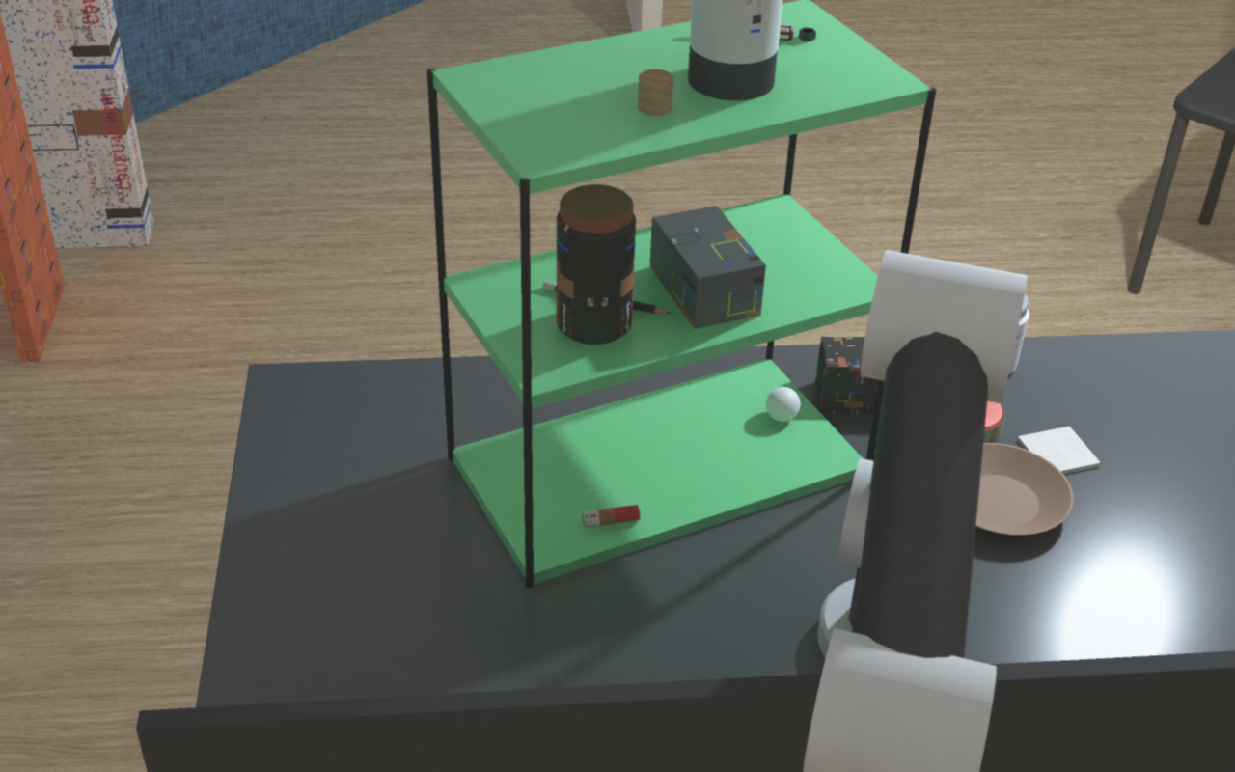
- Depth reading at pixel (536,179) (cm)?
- Approximately 140 centimeters
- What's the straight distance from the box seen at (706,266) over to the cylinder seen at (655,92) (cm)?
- Approximately 22 centimeters
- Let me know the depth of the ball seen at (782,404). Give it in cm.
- Approximately 189 centimeters
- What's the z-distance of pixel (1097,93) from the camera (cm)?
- Approximately 409 centimeters
